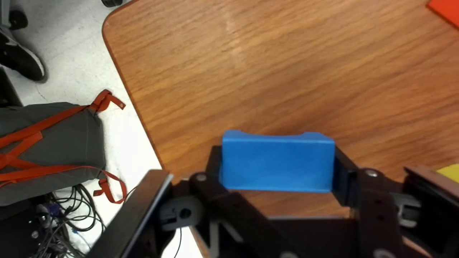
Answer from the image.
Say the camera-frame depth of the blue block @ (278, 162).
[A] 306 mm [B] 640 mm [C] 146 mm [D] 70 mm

[C]

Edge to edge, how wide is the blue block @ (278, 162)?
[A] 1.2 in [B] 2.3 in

[A]

